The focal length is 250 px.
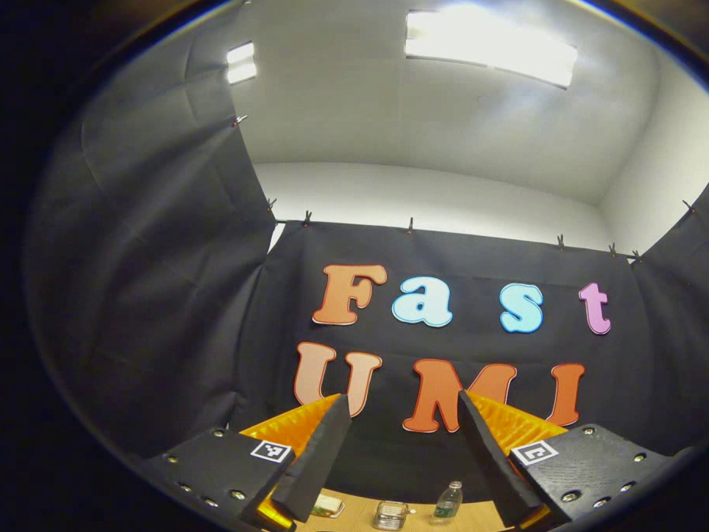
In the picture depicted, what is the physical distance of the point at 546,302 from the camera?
0.58 meters

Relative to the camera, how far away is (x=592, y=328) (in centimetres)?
47.2

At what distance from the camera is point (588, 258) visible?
59.6cm

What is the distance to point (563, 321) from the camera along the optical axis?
531 millimetres

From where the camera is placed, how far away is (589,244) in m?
0.96

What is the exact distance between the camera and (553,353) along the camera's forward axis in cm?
49.2

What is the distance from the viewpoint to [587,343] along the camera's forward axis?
1.513 ft

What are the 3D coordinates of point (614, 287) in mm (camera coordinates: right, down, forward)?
(862, 80, 495)

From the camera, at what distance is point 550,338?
52.0 cm

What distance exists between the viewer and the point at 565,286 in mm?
586

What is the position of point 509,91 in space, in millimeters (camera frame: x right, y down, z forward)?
(692, -1006, 757)

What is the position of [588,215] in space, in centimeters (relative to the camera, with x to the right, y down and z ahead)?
(146.0, -39.2, 103.8)
